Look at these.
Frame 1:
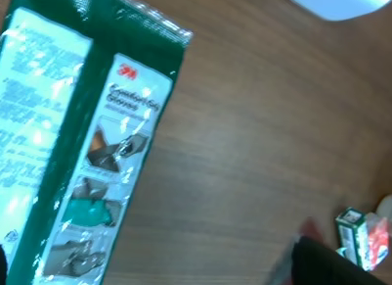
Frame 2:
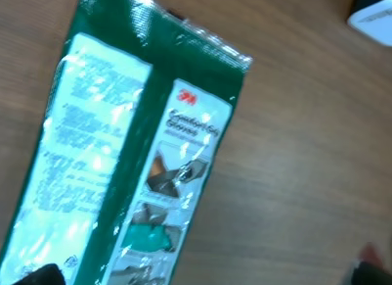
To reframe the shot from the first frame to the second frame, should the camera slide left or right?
left

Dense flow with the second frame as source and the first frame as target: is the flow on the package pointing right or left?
left

